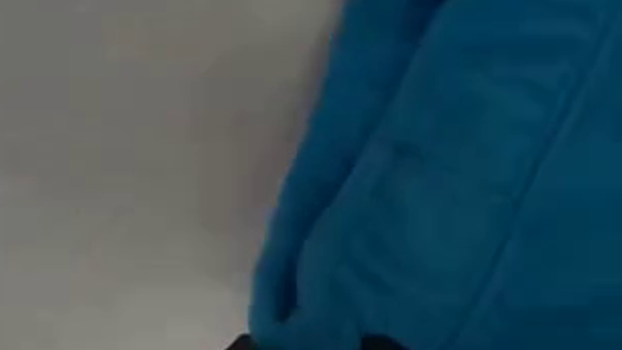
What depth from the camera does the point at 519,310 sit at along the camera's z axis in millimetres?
158

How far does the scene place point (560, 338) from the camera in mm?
162

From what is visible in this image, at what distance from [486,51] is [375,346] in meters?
0.084

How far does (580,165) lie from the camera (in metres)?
0.159

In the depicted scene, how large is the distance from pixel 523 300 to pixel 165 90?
10.1 cm

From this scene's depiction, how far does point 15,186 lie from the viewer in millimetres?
163

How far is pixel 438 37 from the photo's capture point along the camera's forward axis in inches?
6.13

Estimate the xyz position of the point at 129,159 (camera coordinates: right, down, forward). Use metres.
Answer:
(-0.046, -0.004, 0.165)

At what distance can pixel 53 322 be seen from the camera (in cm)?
16.6

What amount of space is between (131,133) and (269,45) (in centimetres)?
4.0

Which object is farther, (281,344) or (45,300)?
(45,300)

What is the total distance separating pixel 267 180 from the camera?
0.547 feet

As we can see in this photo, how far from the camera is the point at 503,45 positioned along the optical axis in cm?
15.7

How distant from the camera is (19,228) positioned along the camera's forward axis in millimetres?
164

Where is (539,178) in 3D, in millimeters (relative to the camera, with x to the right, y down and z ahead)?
(52, 1, 155)

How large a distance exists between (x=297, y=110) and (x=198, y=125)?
2.5 centimetres

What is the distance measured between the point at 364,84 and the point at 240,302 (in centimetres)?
6.3

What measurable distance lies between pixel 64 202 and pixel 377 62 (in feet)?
0.278

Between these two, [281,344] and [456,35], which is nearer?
[281,344]

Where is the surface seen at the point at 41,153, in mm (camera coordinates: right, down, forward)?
(-68, -5, 163)
